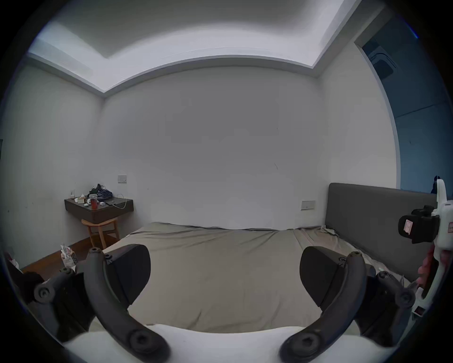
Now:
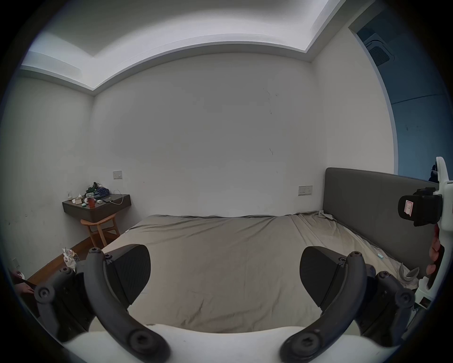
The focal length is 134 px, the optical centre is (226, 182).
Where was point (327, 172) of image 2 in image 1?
[330, 187]
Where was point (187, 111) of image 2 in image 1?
[195, 122]
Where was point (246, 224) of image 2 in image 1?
[248, 237]
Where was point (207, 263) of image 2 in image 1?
[208, 273]
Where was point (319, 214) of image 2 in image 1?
[321, 229]
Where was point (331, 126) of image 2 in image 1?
[336, 142]
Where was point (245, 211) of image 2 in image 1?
[248, 224]
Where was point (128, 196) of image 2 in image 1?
[131, 201]
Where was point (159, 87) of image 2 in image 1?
[169, 96]
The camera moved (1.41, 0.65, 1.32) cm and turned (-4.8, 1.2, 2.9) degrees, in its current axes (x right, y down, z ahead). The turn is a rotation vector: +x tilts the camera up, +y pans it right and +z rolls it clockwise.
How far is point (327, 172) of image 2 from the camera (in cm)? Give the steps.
Same point in image 1: (330, 187)
Lens distortion: too large to triangulate
Depth by eye ≈ 116.7 cm
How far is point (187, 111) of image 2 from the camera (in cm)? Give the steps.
Same point in image 1: (195, 122)
Lens distortion: too large to triangulate
Depth by eye ≈ 118.7 cm
